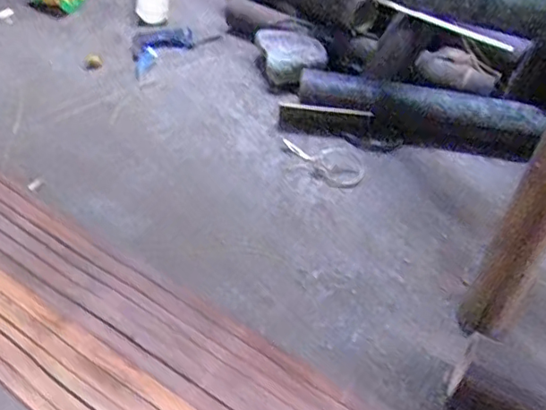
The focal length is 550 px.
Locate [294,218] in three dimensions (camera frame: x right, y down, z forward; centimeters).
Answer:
(3.1, 2.0, 81.2)

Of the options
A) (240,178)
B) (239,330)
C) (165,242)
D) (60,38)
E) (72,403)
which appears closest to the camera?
(72,403)

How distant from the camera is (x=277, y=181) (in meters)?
0.861

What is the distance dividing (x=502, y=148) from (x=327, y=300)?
41.2cm

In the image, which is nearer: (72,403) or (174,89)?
(72,403)

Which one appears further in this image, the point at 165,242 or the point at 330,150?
the point at 330,150

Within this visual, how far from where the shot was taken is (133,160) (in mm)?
875

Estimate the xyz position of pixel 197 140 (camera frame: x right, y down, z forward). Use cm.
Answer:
(-12.5, -10.8, 91.5)

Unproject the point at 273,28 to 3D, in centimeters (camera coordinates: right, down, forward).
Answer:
(0.1, -32.7, 102.2)

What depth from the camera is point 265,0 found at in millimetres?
1137

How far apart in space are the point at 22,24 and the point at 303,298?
0.835 meters

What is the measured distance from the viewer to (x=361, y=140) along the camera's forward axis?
0.916 metres

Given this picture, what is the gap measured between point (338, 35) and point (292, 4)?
125mm

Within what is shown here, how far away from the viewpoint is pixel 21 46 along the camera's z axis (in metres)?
1.077

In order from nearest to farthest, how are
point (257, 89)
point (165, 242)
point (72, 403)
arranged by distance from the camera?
1. point (72, 403)
2. point (165, 242)
3. point (257, 89)

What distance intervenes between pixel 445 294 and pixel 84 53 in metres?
0.785

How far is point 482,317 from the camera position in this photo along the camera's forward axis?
0.697m

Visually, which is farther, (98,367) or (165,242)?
(165,242)

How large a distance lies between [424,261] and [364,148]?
239 millimetres

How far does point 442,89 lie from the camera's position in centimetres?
90.5

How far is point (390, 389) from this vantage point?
2.115ft

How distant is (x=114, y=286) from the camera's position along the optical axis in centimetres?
71.6

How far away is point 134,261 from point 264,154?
0.277 metres
